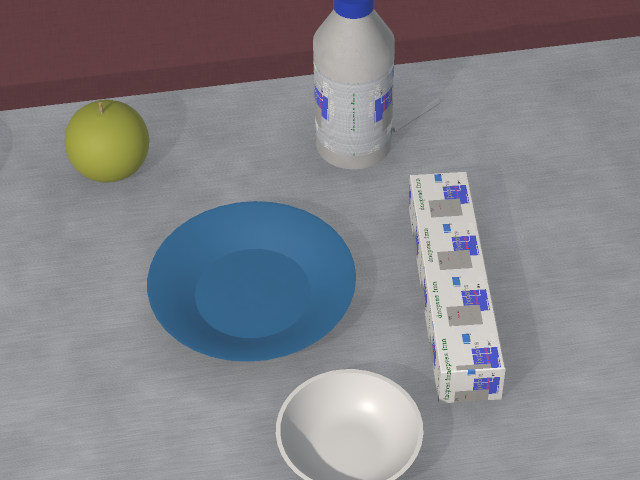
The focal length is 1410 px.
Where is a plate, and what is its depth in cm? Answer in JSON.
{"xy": [251, 281], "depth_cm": 102.3}
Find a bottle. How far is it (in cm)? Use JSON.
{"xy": [353, 85], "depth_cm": 103.6}
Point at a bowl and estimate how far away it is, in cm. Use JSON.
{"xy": [349, 427], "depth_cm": 93.7}
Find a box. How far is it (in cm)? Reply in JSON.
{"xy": [455, 289], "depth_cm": 97.3}
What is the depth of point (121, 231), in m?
1.063
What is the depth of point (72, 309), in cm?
101.4
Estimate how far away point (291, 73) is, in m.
2.425
